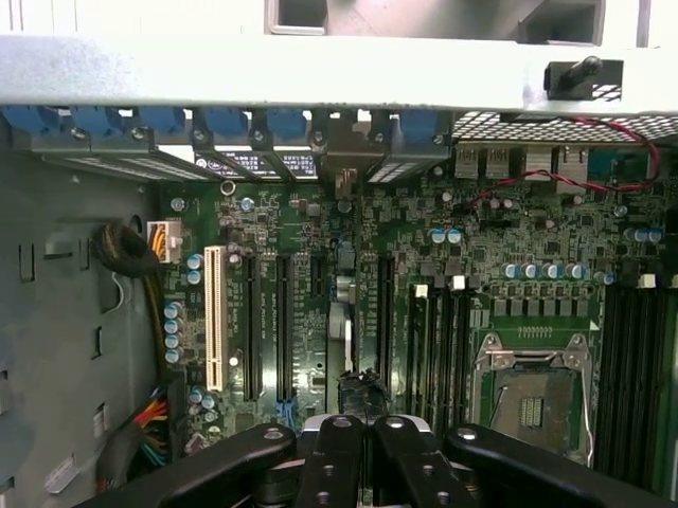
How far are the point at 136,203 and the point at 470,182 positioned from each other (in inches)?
7.68

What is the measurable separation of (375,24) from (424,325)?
187 millimetres

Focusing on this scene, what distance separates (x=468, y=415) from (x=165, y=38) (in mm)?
257

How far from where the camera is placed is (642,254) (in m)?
0.259

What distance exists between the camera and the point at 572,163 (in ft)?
0.732

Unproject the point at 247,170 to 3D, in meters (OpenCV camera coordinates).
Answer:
(-0.045, -0.044, 0.208)

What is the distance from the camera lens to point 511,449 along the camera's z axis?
0.308 ft

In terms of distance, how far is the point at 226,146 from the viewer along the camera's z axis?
145 mm

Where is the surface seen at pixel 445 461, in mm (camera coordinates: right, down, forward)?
(23, 43, 88)

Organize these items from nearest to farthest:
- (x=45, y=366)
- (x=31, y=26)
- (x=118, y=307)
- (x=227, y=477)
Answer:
(x=227, y=477) → (x=45, y=366) → (x=118, y=307) → (x=31, y=26)

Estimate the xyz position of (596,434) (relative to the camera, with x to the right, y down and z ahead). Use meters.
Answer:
(0.167, 0.114, 0.266)

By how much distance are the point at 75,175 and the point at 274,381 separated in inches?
6.21

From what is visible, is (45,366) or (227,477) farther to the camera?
(45,366)

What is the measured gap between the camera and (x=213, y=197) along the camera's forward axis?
0.821ft

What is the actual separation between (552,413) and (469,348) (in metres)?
0.069

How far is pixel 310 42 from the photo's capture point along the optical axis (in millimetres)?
99

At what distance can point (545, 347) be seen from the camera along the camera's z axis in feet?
0.858

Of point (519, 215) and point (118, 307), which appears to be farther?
point (519, 215)

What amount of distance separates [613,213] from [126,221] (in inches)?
11.25

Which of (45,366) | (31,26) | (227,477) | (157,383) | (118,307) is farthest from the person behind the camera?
(31,26)

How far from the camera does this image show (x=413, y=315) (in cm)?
25.7

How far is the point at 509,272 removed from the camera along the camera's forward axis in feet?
0.822

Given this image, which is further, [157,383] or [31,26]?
[31,26]
